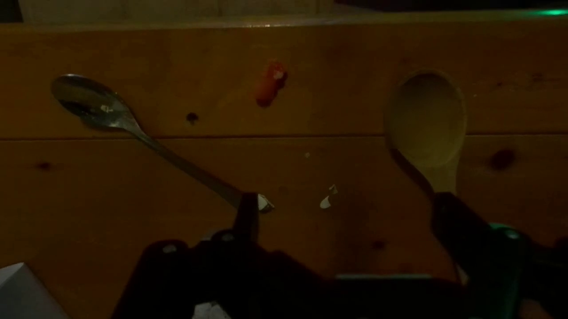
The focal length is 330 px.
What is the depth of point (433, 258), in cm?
29.3
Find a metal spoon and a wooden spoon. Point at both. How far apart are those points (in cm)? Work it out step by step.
Metal spoon: pixel (89, 100), depth ≈ 23.7 cm
Wooden spoon: pixel (424, 116), depth ≈ 23.8 cm
Gap across the image ≈ 24.5 cm
Depth gap = 23.8 - 23.7 = 0.1 cm
Straight-line distance = sqrt(gap across the image^2 + depth gap^2) = sqrt(24.5^2 + 0.1^2) = 24.5 cm
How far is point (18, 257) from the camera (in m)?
0.32
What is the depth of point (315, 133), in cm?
25.5
